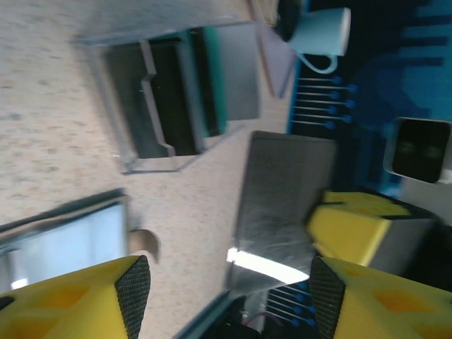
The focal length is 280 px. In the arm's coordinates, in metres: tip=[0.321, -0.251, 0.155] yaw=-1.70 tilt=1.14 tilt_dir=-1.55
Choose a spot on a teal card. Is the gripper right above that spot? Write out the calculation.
Teal card: at (209, 85)
Spot straight below the gripper: left of the image
Offset right in the image ≈ 0.138 m
Offset up in the image ≈ 0.054 m
Image right, in the arm's axes = (cos(yaw), sin(yaw)) = (cos(-1.70), sin(-1.70)) = (-0.129, -0.992)
Image up, in the arm's axes = (-sin(yaw), cos(yaw)) = (0.992, -0.129)
Move = offset right * image right + offset up * image up = 0.138 * (-0.129, -0.992) + 0.054 * (0.992, -0.129) = (0.036, -0.144) m
New position = tip + move = (0.321, -0.251) + (0.036, -0.144) = (0.357, -0.395) m
Length of the move = sqrt(0.036^2 + (-0.144)^2) = 0.148 m
Lined up (within 0.02 m)? 0.148 >= 0.02, so no
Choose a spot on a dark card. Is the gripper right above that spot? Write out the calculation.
Dark card: at (169, 99)
Spot straight below the gripper: left of the image
Offset right in the image ≈ 0.096 m
Offset up in the image ≈ 0.046 m
Image right, in the arm's axes = (cos(yaw), sin(yaw)) = (cos(-1.70), sin(-1.70)) = (-0.129, -0.992)
Image up, in the arm's axes = (-sin(yaw), cos(yaw)) = (0.992, -0.129)
Move = offset right * image right + offset up * image up = 0.096 * (-0.129, -0.992) + 0.046 * (0.992, -0.129) = (0.033, -0.101) m
New position = tip + move = (0.321, -0.251) + (0.033, -0.101) = (0.354, -0.352) m
Length of the move = sqrt(0.033^2 + (-0.101)^2) = 0.106 m
Lined up (within 0.02 m)? 0.106 >= 0.02, so no
